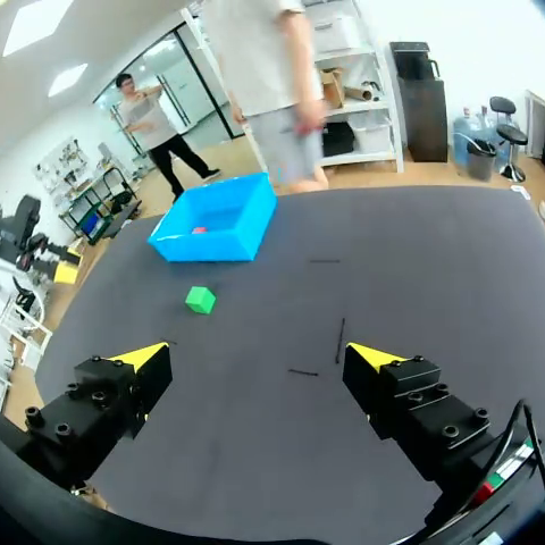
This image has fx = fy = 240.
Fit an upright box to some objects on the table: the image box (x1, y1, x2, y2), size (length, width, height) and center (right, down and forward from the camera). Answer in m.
1. green cube: [185, 286, 216, 315], [0.034, 0.033, 0.027], [-0.109, 0.047, 0.362] m

